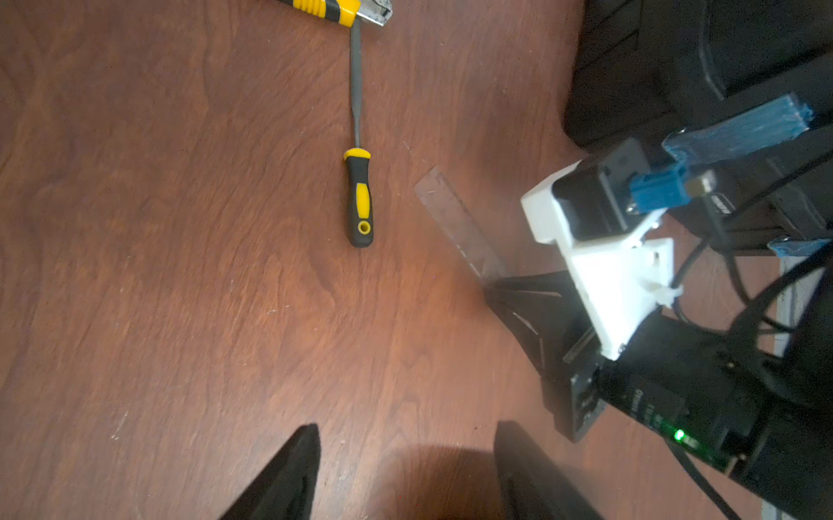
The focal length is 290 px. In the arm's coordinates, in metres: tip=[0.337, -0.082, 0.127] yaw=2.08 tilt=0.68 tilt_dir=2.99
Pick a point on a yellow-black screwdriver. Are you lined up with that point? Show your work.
Yellow-black screwdriver: at (359, 202)
Spot straight below the gripper: (336, 350)
Gap right in the picture: about 0.010 m
Gap up in the picture: about 0.093 m
Picture right, in the arm's axes = (cos(yaw), sin(yaw)) = (cos(2.08), sin(2.08)) = (-0.487, 0.873)
Picture up, in the arm's axes = (-sin(yaw), cos(yaw)) = (-0.873, -0.487)
Move = gap right * picture right + gap up * picture up = 0.010 * (-0.487, 0.873) + 0.093 * (-0.873, -0.487) = (-0.086, -0.037) m
Target = tip + move = (0.337, -0.082) + (-0.086, -0.037) = (0.251, -0.119) m
Distance to move = sqrt((-0.086)^2 + (-0.037)^2) = 0.094 m
Lined up (within 0.02 m)? 0.094 >= 0.02, so no
